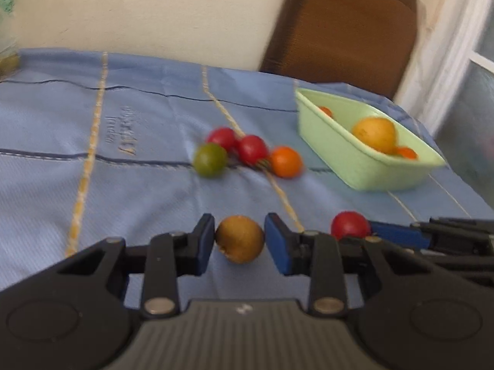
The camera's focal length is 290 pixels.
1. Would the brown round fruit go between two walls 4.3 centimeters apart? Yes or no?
Yes
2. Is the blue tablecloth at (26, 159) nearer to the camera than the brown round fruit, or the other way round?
The brown round fruit
